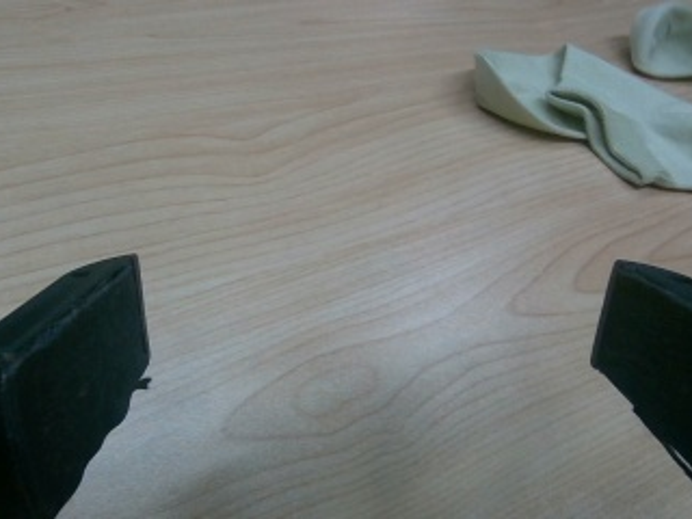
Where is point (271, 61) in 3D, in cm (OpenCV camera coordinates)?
(-4.1, -10.8, 25.4)

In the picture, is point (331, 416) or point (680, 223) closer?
point (331, 416)

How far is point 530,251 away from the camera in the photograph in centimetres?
17.7

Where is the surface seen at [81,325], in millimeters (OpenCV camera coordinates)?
(-38, 10, 66)

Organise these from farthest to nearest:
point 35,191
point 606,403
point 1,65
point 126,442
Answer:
point 1,65 → point 35,191 → point 606,403 → point 126,442

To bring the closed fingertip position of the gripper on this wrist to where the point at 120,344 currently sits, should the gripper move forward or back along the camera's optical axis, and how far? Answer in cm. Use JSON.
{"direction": "back", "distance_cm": 3.8}

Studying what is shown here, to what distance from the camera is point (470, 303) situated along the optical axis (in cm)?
15.8

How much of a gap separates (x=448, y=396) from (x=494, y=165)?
118mm

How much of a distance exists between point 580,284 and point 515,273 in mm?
23

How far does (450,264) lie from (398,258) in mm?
19

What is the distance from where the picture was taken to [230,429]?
0.396 ft

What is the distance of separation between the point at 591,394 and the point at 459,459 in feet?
0.156

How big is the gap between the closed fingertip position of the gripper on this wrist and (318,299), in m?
0.041

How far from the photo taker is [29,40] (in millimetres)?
245

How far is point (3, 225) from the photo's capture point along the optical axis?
0.156 m

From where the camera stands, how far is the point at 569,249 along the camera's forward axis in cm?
18.1

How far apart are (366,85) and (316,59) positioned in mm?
37

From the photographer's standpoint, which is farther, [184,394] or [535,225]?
[535,225]

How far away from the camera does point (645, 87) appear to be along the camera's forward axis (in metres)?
0.253

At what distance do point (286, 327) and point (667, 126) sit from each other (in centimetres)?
21.6

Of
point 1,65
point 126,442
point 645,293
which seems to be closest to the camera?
point 645,293

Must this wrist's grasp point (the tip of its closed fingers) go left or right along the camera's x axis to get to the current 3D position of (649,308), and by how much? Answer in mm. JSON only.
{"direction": "right", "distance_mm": 46}

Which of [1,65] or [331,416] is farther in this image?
[1,65]

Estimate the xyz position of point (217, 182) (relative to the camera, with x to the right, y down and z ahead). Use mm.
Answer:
(-51, -30, 183)

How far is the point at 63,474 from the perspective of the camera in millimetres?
63

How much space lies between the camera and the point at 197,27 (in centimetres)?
27.5

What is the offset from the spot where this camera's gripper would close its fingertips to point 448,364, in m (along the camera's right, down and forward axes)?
(0.026, 0.024, 0.028)
